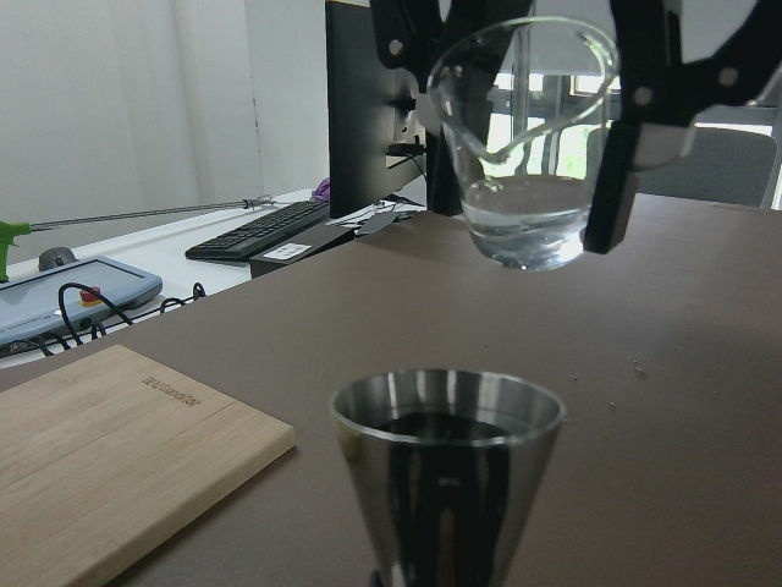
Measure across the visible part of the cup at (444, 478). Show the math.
Physical span ≈ 4.4 cm
Endpoints: (352, 478), (540, 478)
Span in pixels = 540 - 352 = 188 px
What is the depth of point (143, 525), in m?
0.34
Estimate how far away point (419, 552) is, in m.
0.17
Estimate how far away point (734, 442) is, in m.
0.42
